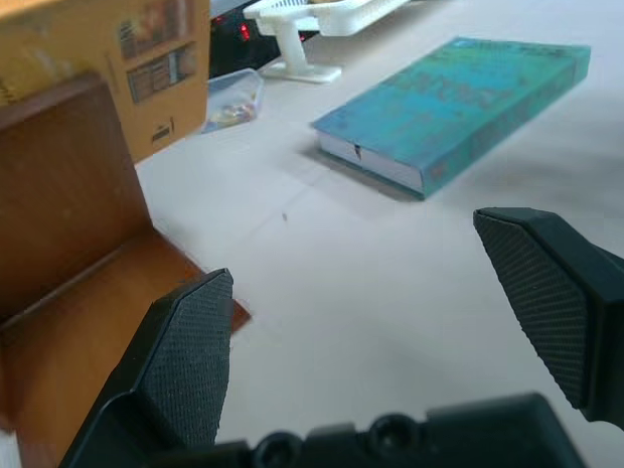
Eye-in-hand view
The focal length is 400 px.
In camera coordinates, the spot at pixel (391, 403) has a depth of 21 centimetres.
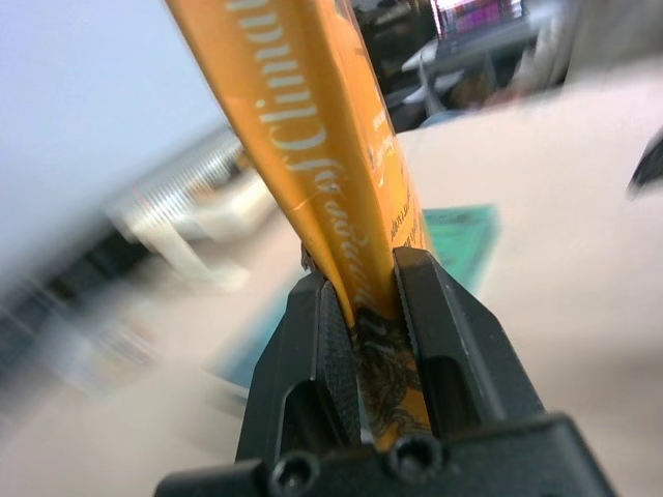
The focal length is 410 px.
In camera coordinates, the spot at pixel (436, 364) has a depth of 6 centimetres.
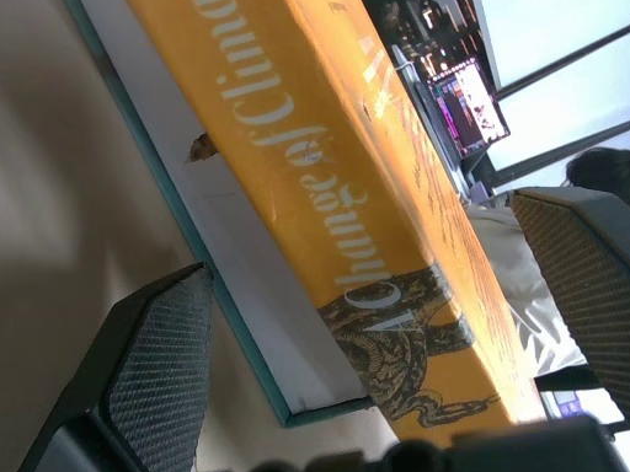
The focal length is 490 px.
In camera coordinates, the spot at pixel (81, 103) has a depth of 11 centimetres.
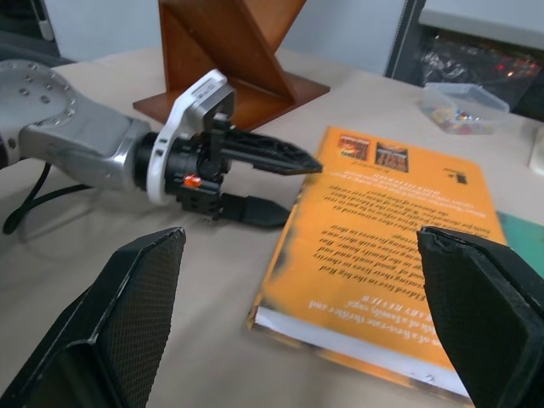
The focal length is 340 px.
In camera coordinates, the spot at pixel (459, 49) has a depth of 88 centimetres.
